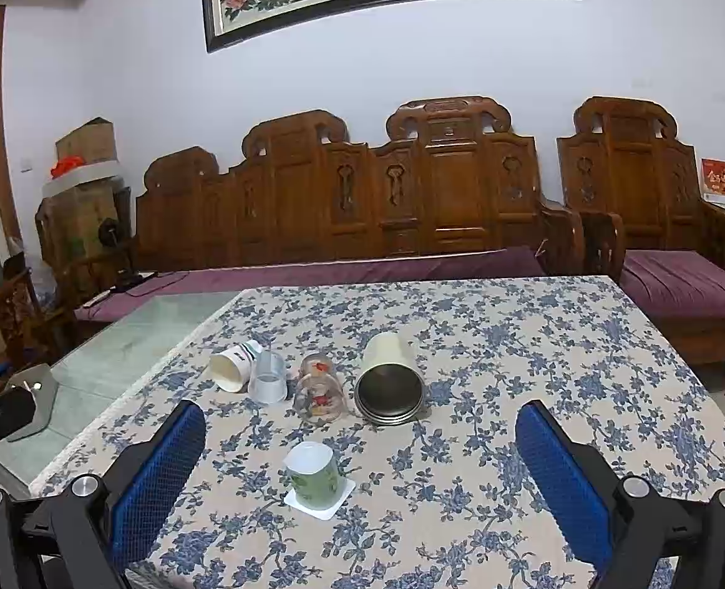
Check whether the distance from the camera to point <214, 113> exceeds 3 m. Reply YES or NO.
NO
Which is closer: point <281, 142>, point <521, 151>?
Point <521, 151>
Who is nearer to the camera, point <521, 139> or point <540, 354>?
Point <540, 354>
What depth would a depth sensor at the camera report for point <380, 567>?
Approximately 0.29 m
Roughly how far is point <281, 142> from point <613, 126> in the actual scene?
Approximately 1.48 m
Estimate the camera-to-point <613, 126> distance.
Approximately 1.25 m
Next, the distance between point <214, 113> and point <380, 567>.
Approximately 2.02 m
